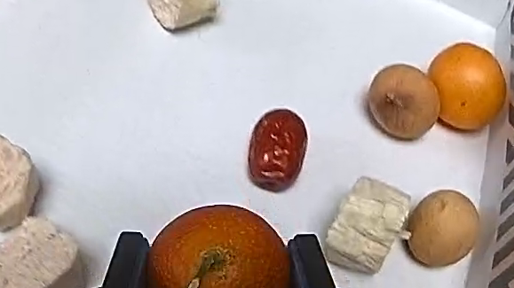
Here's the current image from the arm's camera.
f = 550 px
[request] If someone at the camera is told to take the leftmost of the two, which do they pick, the pale beige chunk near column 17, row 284 or the dark red date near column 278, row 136?
[reply] The pale beige chunk.
[request] Treated as a south-up map, would the pale beige chunk lie to the north of the dark red date?
[reply] Yes.
[request] Suppose a hand passes sideways just in front of the lens, blocking the dark red date later than the pale beige chunk. From which side, right or left, did it enter?
[reply] Left.
